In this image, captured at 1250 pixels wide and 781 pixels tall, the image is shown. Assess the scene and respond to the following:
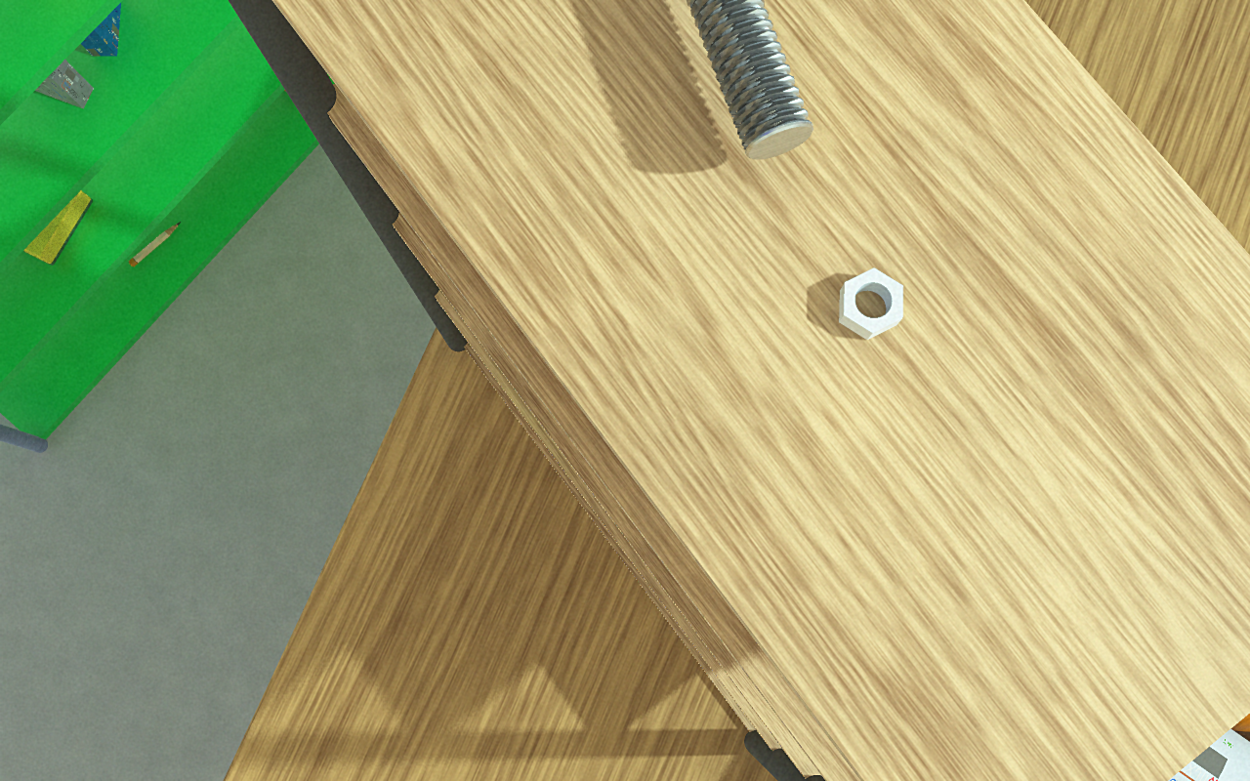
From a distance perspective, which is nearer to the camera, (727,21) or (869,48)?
(727,21)

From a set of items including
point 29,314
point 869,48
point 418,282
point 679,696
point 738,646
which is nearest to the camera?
point 869,48

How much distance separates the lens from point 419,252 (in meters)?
0.647

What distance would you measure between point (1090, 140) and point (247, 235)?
1.610 meters

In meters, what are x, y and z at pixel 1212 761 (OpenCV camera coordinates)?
(0.371, 0.235, 0.782)

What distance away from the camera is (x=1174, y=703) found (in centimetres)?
32.7

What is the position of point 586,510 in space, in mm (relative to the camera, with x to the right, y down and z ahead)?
(-28, 87, 905)

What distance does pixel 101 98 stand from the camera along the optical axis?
143.1cm

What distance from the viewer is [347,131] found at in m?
0.510

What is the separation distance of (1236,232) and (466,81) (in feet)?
2.580

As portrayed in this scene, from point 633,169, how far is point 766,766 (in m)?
0.490

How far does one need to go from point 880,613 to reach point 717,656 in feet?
0.935

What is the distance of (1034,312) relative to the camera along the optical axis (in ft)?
1.140

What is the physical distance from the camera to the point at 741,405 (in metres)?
0.343

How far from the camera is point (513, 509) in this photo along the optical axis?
915mm

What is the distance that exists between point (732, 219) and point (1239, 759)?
631mm

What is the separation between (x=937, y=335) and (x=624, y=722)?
0.602 meters

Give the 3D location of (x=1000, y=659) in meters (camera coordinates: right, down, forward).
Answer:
(0.100, 0.072, 0.329)

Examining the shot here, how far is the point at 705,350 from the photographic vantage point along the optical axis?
0.346 m

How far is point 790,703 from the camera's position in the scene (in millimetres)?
465

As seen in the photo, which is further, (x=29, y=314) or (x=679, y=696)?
(x=29, y=314)

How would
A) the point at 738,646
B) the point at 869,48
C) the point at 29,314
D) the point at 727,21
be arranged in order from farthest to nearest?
the point at 29,314 > the point at 738,646 > the point at 869,48 > the point at 727,21
